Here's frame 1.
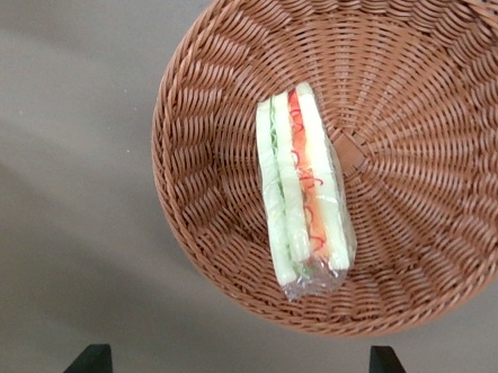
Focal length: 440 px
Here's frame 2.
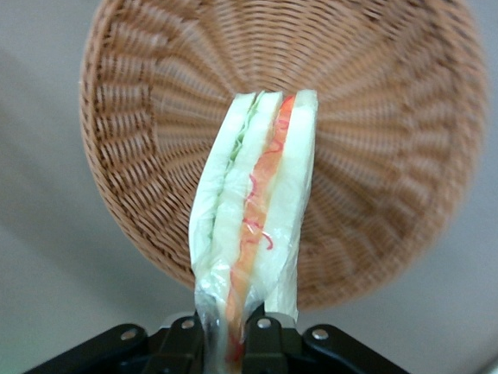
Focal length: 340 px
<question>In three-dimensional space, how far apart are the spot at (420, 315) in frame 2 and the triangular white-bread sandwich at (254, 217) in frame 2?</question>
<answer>roughly 9.5 inches</answer>
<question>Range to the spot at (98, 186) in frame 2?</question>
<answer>roughly 11.3 inches</answer>
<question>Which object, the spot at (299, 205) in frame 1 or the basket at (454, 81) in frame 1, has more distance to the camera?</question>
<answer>the basket at (454, 81) in frame 1</answer>
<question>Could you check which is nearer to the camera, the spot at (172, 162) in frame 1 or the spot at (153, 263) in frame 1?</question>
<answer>the spot at (172, 162) in frame 1</answer>
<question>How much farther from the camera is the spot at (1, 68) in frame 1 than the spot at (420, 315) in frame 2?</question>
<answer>4.2 inches</answer>
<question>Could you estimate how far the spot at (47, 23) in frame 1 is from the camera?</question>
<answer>roughly 15.3 inches</answer>
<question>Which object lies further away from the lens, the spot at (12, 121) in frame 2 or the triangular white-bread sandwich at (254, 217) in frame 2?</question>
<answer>the spot at (12, 121) in frame 2</answer>
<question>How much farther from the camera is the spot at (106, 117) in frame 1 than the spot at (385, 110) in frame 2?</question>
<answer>5.8 inches</answer>
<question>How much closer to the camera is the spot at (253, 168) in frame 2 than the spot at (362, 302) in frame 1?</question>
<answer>8.0 inches</answer>
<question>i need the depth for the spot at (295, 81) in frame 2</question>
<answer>roughly 10.5 inches</answer>
